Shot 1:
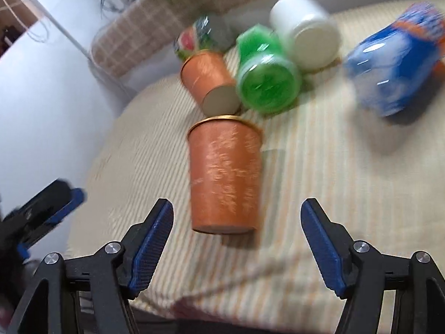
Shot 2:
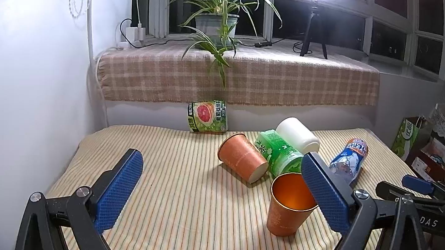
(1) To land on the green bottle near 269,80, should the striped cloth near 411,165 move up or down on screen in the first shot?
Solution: Up.
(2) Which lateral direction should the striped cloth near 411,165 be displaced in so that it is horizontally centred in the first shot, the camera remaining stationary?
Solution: Left.
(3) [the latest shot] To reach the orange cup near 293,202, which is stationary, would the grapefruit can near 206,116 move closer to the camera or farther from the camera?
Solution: Closer.
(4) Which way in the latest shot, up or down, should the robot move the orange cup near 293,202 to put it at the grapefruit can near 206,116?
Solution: Up.
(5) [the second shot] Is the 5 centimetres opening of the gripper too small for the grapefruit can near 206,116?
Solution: Yes.
